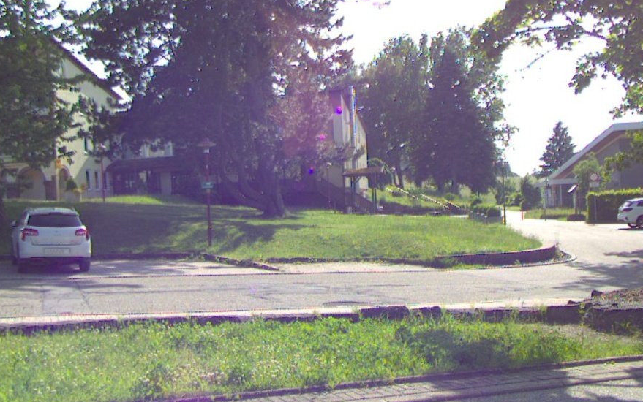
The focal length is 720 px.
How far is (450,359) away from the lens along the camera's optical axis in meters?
7.20

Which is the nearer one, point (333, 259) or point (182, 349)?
point (182, 349)

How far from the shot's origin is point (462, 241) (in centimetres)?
2236

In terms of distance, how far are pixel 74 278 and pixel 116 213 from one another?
1032 cm

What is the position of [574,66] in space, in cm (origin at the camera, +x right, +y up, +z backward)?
(354, 181, -1046)

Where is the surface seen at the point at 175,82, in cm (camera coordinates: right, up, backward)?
(-603, 469, -2948)

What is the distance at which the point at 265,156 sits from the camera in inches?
1229

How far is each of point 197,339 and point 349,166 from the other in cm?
5340

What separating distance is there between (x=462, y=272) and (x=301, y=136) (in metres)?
13.9

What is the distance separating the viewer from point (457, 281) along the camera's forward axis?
53.4 feet

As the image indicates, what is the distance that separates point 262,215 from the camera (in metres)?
29.7

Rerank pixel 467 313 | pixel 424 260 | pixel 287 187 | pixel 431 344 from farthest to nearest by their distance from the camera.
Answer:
pixel 287 187 > pixel 424 260 > pixel 467 313 > pixel 431 344

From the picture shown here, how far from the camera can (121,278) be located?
15.8 meters

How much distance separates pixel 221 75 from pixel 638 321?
23168 millimetres

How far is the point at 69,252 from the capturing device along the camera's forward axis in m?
17.8

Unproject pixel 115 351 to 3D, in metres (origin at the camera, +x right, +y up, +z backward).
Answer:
(-2.02, -1.41, -6.87)

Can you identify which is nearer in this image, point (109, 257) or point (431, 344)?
point (431, 344)

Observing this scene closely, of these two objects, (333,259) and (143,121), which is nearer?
(333,259)

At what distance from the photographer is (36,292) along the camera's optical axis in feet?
43.5

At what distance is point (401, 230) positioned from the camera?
24.2 meters

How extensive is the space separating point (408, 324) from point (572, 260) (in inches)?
553

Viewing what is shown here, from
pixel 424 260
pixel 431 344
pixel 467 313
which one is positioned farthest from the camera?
pixel 424 260

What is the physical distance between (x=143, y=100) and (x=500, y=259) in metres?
15.5
